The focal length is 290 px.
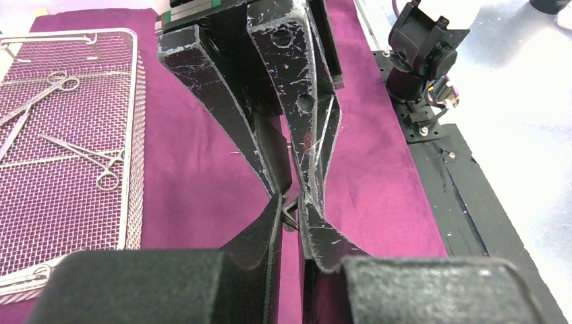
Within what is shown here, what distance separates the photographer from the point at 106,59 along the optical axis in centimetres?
45.6

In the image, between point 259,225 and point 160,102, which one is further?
point 160,102

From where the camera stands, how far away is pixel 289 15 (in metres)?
0.10

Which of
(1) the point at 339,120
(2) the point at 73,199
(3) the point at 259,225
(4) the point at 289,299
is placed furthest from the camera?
(2) the point at 73,199

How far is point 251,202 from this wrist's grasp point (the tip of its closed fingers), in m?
0.23

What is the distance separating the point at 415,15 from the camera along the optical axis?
37.1cm

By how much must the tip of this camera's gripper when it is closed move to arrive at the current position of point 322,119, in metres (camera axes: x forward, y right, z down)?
(0.022, 0.018, -0.044)

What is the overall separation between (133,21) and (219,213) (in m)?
0.43

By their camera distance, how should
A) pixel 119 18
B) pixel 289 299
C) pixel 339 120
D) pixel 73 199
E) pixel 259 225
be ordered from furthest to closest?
pixel 119 18 > pixel 73 199 > pixel 289 299 > pixel 339 120 > pixel 259 225

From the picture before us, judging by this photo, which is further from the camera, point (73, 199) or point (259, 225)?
point (73, 199)

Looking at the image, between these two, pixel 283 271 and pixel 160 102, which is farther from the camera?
pixel 160 102

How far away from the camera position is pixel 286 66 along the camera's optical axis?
12.1cm

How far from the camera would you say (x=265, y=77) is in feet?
0.52

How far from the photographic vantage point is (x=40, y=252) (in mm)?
323

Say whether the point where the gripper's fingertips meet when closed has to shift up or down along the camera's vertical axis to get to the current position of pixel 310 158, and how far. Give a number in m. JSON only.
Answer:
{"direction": "up", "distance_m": 0.021}

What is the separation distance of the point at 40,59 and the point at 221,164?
0.33 meters

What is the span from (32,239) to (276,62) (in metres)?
0.38

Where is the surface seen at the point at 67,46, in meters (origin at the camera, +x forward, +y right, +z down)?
(0.422, -0.327, -0.169)

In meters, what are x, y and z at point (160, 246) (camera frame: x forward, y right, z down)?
(0.338, -0.152, 0.099)

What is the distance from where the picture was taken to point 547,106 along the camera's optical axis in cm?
50.1

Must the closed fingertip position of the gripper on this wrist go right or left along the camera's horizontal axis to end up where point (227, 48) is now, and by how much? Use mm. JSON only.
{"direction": "left", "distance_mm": 29}

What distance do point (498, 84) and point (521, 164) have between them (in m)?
0.17

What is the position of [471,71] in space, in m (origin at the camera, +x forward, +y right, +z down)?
(0.533, 0.335, -0.166)

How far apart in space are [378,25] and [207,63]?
549 millimetres

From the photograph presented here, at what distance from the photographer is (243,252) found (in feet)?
0.25

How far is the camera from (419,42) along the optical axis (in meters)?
0.37

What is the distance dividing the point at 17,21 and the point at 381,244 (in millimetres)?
720
